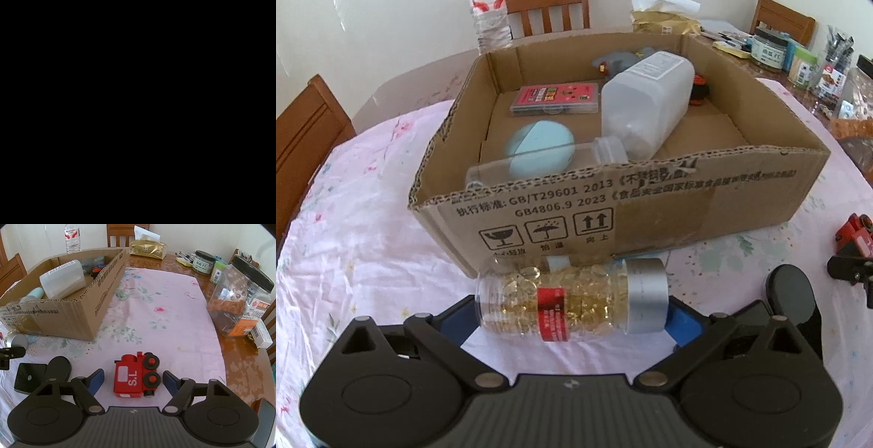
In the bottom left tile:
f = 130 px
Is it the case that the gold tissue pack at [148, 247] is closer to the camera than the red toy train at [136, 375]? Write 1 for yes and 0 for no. 0
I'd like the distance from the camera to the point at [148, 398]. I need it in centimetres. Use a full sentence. In this image, the depth of the point at [148, 398] is roughly 14.2 cm.
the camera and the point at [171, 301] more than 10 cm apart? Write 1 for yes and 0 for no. 1
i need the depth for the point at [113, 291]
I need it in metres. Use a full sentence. Seen from the camera, the point at [113, 291] lies at a depth of 0.241 m.
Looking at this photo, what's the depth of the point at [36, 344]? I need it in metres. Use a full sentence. The distance between the lens and the point at [36, 344] is 0.180 m.
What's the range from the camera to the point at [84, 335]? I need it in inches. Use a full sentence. The distance between the lens and the point at [84, 335] is 6.7 in.
